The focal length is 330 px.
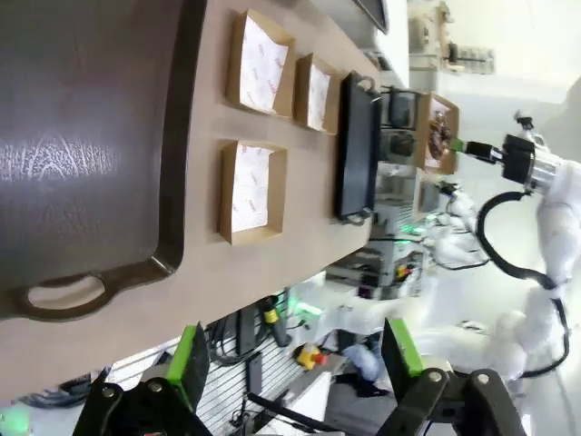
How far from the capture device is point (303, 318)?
1.00 meters

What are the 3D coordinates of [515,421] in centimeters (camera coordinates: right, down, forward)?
(6.2, 5.5, 6.3)

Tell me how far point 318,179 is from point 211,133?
1.089 feet

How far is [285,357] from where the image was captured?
1.01 metres

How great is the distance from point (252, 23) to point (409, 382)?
49.2cm

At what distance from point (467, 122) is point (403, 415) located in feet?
15.66

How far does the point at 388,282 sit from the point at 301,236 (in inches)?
73.22

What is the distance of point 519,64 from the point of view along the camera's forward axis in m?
3.21

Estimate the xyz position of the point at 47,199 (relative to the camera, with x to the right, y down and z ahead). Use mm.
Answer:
(-217, -21, 238)

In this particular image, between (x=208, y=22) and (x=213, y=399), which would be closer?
(x=208, y=22)

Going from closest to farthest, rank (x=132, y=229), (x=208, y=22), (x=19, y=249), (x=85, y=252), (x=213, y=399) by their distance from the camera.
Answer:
(x=19, y=249) → (x=85, y=252) → (x=132, y=229) → (x=208, y=22) → (x=213, y=399)

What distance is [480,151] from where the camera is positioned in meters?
0.54

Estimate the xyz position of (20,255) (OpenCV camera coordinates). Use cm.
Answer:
(-23.8, 2.9, 22.0)

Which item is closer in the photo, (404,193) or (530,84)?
(404,193)

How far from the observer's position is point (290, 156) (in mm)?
592

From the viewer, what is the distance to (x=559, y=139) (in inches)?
126.19

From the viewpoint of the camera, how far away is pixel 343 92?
75.2 centimetres

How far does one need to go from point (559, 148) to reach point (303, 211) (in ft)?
14.78

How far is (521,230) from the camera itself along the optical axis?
12.048 ft

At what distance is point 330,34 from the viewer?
67.3cm

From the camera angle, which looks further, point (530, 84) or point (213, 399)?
point (530, 84)

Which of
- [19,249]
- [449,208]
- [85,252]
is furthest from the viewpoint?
[449,208]

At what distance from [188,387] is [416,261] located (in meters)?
2.65
